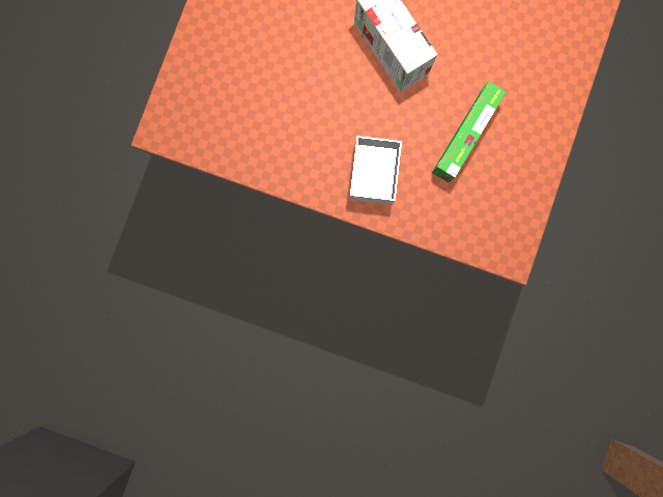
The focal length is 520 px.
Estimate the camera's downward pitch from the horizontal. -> 86 deg
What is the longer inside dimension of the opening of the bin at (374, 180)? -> 113 mm
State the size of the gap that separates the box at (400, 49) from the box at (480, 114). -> 111 mm
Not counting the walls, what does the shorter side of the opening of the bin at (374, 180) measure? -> 83 mm
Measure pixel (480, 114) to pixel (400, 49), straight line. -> 202 mm
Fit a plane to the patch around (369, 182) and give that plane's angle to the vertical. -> 90 deg
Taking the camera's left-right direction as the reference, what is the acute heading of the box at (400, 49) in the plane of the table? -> 57 deg
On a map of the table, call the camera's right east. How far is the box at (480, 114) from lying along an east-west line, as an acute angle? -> 59 deg
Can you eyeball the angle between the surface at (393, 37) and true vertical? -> 90 deg
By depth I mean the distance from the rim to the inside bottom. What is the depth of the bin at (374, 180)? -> 53 mm
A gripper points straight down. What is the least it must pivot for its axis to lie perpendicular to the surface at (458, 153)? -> 0 deg
